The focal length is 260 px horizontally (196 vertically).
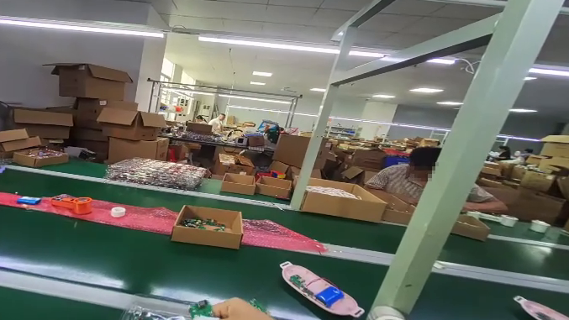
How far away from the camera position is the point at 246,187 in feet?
4.705

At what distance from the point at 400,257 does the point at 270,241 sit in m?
0.456

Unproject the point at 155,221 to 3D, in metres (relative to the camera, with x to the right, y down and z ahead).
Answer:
(-0.447, 0.289, 0.857)

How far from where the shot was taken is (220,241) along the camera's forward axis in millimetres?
807

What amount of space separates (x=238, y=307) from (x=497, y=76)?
553 millimetres

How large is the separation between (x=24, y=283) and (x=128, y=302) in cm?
24.2

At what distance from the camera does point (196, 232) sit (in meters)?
0.783

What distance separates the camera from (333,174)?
4185mm

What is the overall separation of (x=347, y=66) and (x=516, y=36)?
27.77 inches

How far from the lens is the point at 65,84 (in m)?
2.439

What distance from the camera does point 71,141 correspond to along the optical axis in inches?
103.12

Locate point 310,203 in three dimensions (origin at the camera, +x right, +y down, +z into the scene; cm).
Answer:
(10.3, 27.2, 136.0)

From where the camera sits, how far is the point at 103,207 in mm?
880

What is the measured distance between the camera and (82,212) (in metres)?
0.779

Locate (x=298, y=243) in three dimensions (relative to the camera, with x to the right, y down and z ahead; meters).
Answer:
(0.034, 0.371, 0.974)

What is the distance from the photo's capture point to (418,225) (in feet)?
1.746
